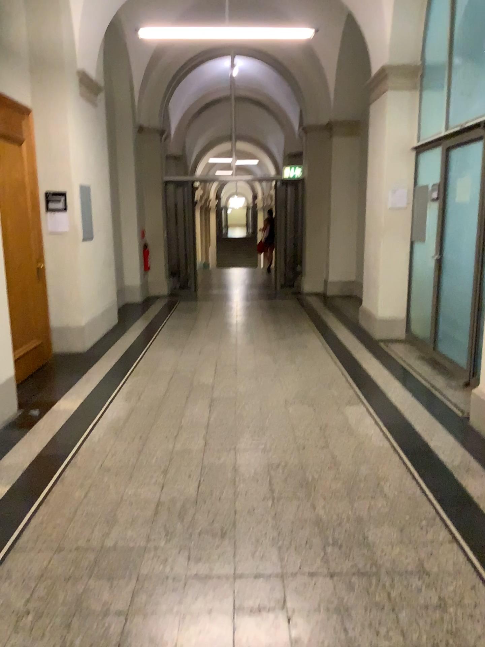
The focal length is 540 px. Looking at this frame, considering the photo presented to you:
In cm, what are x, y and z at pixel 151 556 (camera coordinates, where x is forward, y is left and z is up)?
(236, 39, -105)

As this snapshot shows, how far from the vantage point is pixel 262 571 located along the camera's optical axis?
2254 mm

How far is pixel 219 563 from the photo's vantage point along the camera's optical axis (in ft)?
7.56

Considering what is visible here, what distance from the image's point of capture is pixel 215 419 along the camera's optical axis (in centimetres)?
394

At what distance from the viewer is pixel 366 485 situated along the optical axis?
297 centimetres

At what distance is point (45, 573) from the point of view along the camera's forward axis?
225 cm

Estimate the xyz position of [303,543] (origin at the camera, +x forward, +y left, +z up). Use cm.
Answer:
(244, -28, -103)

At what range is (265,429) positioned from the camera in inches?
147

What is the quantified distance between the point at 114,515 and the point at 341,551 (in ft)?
3.68

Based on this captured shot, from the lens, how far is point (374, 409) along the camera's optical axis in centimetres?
410

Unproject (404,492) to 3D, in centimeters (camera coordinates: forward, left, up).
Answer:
(288, -87, -95)

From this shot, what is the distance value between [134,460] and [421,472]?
171 centimetres

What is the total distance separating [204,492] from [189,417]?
3.72ft

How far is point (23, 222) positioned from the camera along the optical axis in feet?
15.8

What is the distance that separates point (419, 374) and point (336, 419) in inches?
57.1

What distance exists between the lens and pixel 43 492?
291 cm

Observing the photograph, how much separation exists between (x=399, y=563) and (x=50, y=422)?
2613mm
